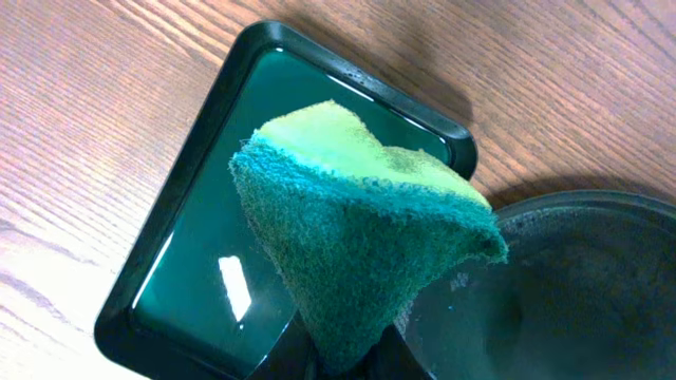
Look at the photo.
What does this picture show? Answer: A black gripper holds a soft teal and yellow-green sponge-like item above a dark rectangular tray, with a dark round dish beside it on a wood-grain surface.
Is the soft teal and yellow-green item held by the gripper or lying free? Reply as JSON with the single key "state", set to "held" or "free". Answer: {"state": "held"}
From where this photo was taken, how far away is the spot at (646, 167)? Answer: roughly 28.8 cm
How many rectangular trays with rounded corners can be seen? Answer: There is one rectangular tray.
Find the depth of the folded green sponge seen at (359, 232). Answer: roughly 5.9 cm
